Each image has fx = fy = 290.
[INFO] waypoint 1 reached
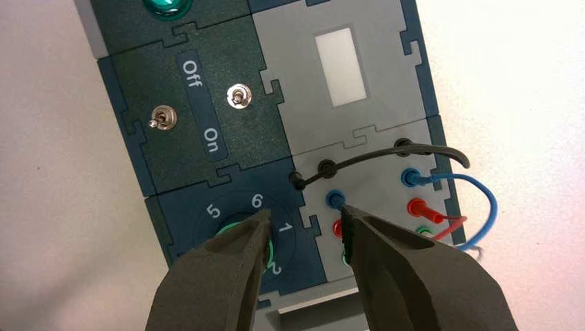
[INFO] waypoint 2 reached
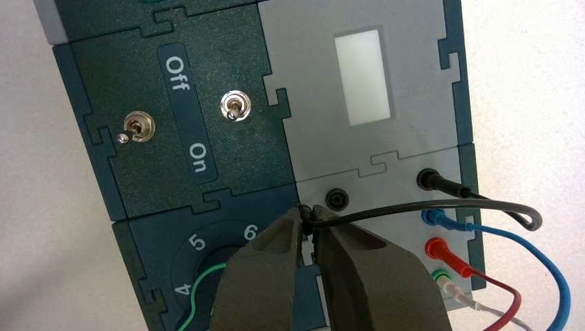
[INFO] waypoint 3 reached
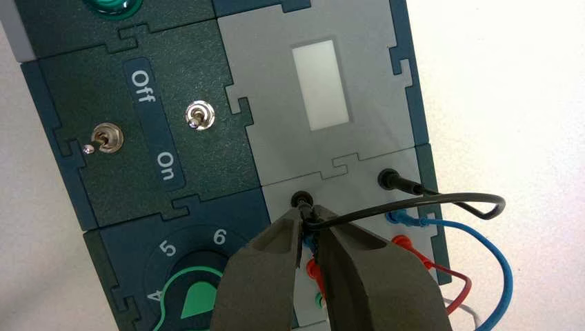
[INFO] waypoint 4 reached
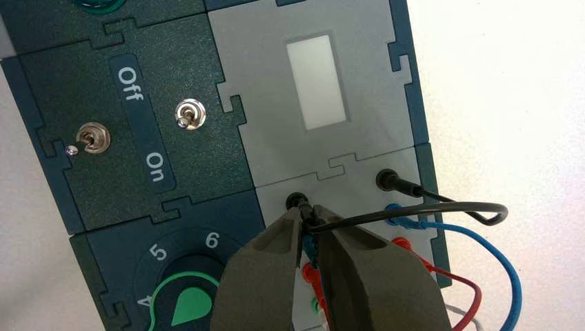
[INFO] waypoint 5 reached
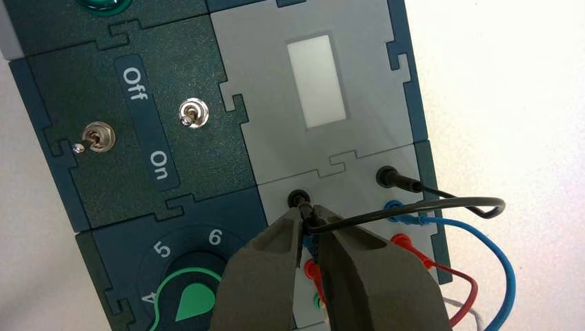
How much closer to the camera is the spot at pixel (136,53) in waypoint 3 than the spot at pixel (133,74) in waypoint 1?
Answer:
4 cm.
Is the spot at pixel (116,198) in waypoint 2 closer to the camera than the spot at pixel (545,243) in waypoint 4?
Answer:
Yes.
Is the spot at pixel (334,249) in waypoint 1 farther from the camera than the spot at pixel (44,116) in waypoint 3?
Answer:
Yes.
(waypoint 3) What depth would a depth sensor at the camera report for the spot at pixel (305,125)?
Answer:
18 cm.
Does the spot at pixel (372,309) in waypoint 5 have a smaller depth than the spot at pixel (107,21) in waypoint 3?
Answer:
Yes.
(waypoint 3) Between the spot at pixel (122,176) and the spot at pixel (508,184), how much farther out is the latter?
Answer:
12 cm.
